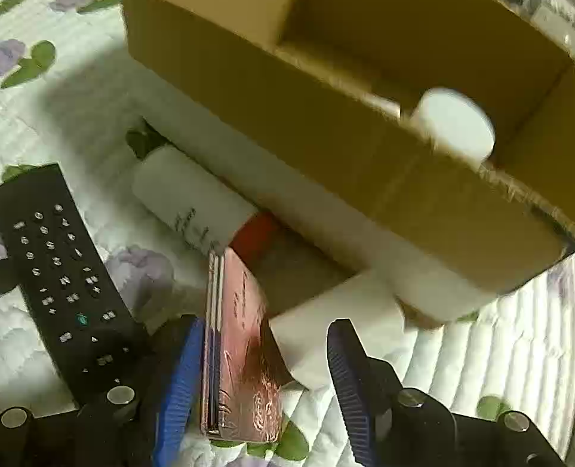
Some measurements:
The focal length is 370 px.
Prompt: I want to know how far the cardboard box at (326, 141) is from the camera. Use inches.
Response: About 5.1in.

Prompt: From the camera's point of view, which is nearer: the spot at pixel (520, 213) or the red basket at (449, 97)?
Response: This photo doesn't show any red basket.

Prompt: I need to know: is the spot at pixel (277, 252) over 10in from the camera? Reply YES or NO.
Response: NO

